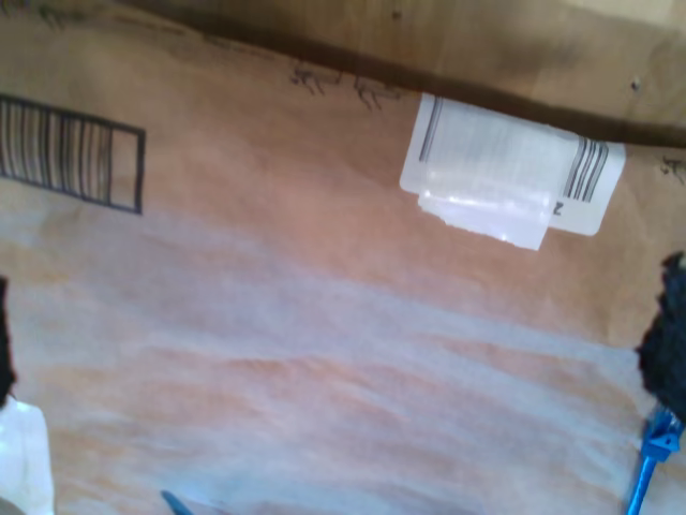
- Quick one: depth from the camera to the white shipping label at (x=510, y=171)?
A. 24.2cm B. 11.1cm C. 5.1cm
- A.
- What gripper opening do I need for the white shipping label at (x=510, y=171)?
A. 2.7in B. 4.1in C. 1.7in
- C.
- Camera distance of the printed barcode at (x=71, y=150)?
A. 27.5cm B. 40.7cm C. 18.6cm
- A.
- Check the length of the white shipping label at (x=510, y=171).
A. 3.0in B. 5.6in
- A.
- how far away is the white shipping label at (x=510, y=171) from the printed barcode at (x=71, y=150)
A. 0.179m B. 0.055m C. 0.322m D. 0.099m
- A.
